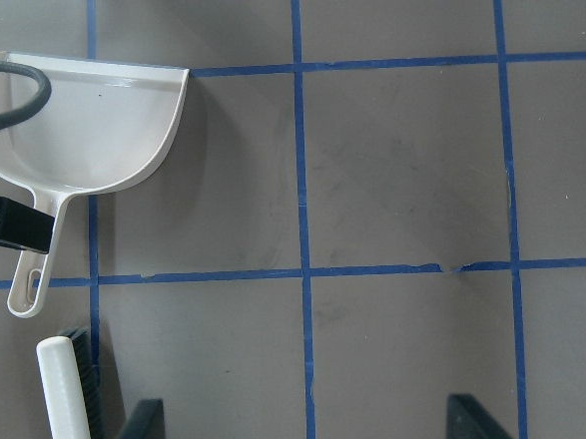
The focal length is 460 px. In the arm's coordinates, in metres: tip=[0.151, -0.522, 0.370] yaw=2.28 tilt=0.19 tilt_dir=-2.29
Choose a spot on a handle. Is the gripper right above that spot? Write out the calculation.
Handle: pixel (54, 351)
Where the gripper would land: (290, 321)
Gap right in the picture ≈ -0.245 m
Gap up in the picture ≈ -0.022 m
Picture right, in the arm's axes = (cos(yaw), sin(yaw)) = (cos(2.28), sin(2.28)) = (-0.651, 0.759)
Picture up, in the arm's axes = (-sin(yaw), cos(yaw)) = (-0.759, -0.651)
Move = gap right × picture right + gap up × picture up = -0.245 × (-0.651, 0.759) + (-0.022) × (-0.759, -0.651) = (0.176, -0.172) m
Goal = tip + move = (0.151, -0.522) + (0.176, -0.172) = (0.327, -0.694) m
Distance to move = √(0.176² + (-0.172)²) = 0.246 m
Lined up (within 0.02 m)? 0.246 ≥ 0.02, so no
